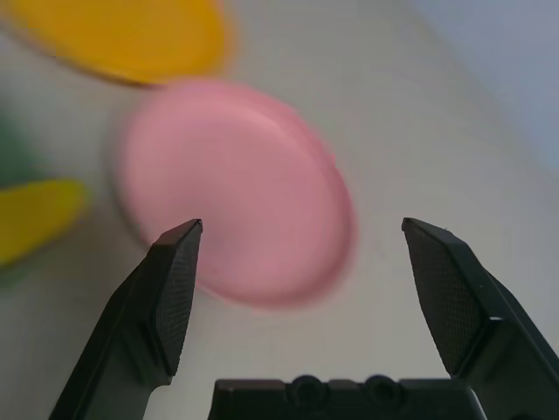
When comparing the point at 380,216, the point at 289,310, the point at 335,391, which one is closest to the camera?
the point at 335,391

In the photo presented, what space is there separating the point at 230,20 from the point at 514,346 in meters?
0.347

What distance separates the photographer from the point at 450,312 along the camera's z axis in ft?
0.295

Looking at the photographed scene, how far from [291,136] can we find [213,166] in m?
0.087

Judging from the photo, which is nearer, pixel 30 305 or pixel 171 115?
pixel 30 305

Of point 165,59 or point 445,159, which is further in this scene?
point 445,159

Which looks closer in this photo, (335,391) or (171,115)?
(335,391)

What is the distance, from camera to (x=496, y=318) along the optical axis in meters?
0.073

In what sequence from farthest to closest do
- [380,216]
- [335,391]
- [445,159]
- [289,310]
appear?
[445,159] → [380,216] → [289,310] → [335,391]

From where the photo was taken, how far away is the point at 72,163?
0.201 m

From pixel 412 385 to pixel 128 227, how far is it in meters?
0.181

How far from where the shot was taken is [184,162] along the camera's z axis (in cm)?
23.8

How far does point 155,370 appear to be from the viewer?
0.283 ft

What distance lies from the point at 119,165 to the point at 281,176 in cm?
12.0

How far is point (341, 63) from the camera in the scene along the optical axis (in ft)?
1.357

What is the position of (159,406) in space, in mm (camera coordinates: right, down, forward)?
(-58, 98, 170)

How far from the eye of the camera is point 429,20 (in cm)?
60.0

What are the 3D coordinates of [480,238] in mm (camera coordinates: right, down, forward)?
(235, 33, 389)

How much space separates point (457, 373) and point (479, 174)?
448 millimetres

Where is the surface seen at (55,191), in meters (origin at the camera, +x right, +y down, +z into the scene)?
(-0.115, -0.010, 0.179)

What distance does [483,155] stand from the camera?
490 mm

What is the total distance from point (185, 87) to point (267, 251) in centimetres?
13.5

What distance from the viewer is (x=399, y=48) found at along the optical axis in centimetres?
51.7
